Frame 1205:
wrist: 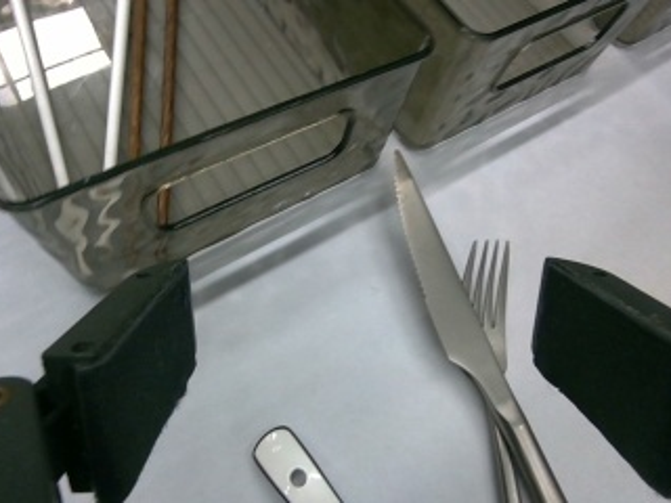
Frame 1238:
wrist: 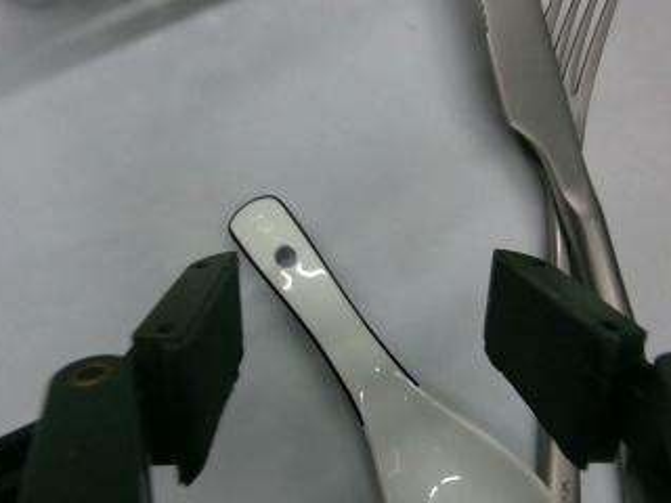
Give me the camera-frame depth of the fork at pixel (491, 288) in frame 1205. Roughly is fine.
~218 mm
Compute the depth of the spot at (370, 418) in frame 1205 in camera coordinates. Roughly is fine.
~187 mm
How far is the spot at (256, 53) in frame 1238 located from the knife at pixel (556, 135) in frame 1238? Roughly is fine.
~93 mm
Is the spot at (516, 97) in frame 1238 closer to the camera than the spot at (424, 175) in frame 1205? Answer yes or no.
yes
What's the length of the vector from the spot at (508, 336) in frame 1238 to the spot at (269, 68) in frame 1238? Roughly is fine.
~102 mm
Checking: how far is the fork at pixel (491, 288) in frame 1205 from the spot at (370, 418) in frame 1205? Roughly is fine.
~85 mm
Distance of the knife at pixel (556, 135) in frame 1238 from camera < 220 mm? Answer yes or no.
yes
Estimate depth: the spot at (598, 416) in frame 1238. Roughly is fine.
~70 mm
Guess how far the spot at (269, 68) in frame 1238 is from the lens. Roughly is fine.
~138 mm
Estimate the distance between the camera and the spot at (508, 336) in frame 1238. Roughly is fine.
~92 mm
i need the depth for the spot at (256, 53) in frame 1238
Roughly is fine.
~138 mm
